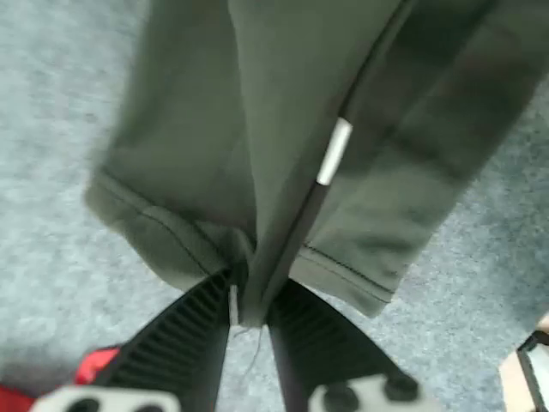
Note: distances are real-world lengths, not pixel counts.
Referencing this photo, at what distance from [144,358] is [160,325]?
0.037 ft

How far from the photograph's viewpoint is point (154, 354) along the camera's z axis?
0.293 feet

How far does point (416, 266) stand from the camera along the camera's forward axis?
0.705ft

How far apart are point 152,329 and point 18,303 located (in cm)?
19.5

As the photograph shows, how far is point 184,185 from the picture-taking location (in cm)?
19.3

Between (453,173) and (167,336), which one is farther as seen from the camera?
(453,173)

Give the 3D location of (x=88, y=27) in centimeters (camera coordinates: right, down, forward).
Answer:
(-8.7, -8.5, 18.4)

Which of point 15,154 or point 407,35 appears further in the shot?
point 15,154

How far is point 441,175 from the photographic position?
7.42 inches

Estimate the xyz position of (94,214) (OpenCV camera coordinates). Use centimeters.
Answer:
(-9.9, 0.4, 21.5)

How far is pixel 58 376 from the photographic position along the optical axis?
0.846 ft

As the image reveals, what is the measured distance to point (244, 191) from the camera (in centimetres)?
19.0

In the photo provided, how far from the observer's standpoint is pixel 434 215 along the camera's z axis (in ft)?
0.65

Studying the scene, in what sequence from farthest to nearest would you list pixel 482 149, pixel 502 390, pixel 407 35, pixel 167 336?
pixel 502 390, pixel 482 149, pixel 407 35, pixel 167 336

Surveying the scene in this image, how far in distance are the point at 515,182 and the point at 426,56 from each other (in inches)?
3.23

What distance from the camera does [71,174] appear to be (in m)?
0.21

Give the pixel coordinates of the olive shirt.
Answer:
(343,103)

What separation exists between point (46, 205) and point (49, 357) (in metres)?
0.11
